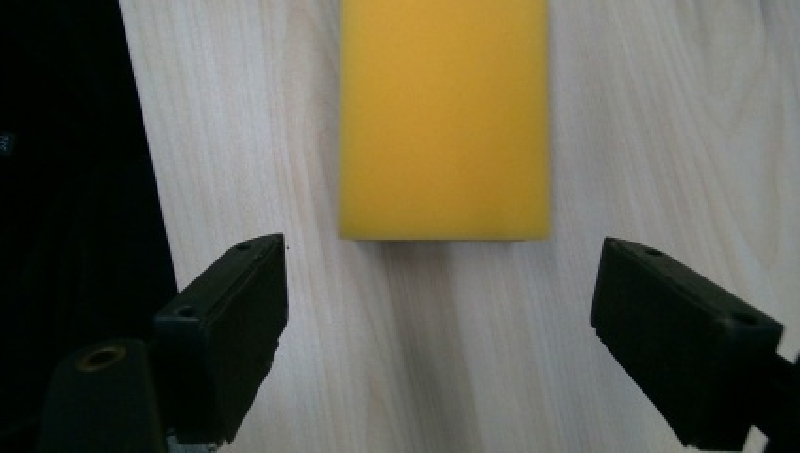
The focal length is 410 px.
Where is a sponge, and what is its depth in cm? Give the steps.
Position in the image: (446, 138)
Endpoints: (340, 119), (546, 119)
Size in the image = 546 - 340 = 206 px
Actual size ≈ 6.6 cm
Distance from the camera = focal length · actual size / size in the image = 410 · 6.6 / 206 = 13.1 cm
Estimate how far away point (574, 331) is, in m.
0.17
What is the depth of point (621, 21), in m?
0.17
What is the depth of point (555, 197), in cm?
16.6
